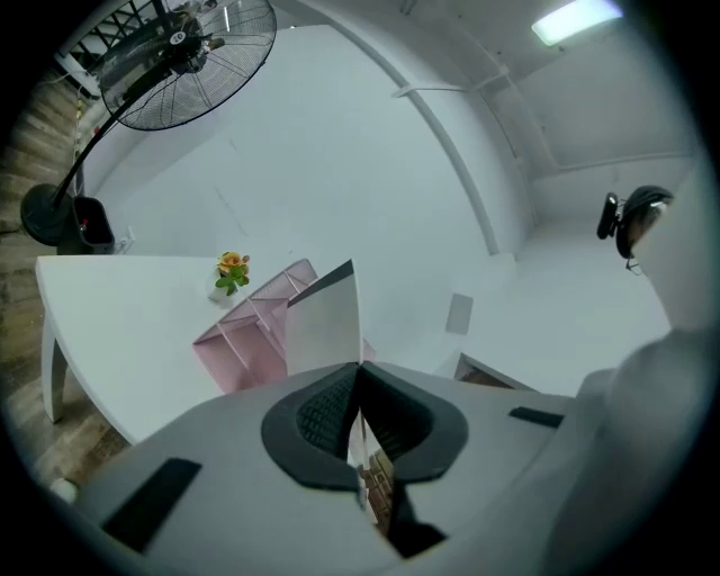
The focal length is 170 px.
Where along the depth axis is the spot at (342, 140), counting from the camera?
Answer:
63.6 cm
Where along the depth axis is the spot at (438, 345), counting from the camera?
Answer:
87.1 cm
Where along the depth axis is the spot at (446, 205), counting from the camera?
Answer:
85.3 cm
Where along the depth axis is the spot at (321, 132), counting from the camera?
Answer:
60.0 cm
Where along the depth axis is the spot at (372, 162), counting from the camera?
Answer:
69.2 cm
